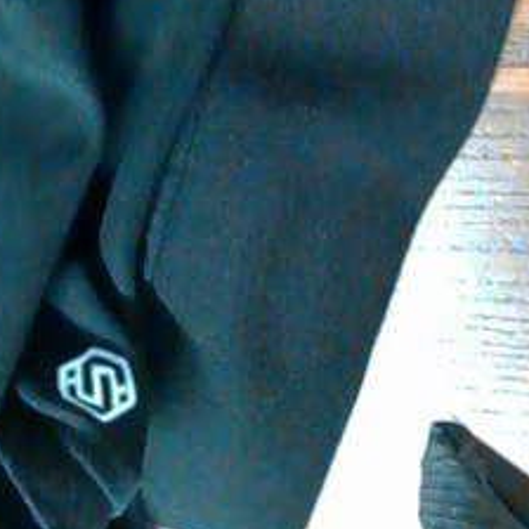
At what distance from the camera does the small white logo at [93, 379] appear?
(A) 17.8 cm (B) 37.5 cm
A
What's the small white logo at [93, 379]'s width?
1.6 cm.
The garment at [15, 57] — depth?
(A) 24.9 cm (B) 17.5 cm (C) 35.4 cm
B
